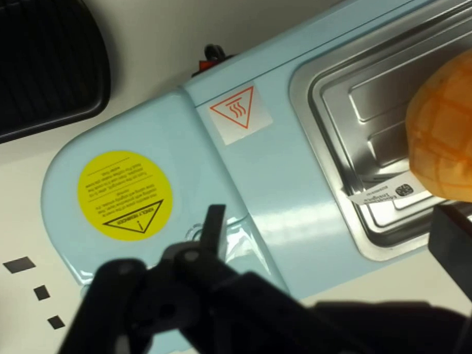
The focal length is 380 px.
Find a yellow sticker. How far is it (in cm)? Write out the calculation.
Pixel: (124, 187)
Edges: (78, 196), (172, 196)
Span in pixels = 172 - 78 = 94 px
Actual span ≈ 6.4 cm
Depth = focal length · actual span / span in pixels = 380 · 6.4 / 94 = 25.9 cm
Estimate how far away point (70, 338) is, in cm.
8.3
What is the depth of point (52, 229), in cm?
26.5
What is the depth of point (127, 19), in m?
0.417
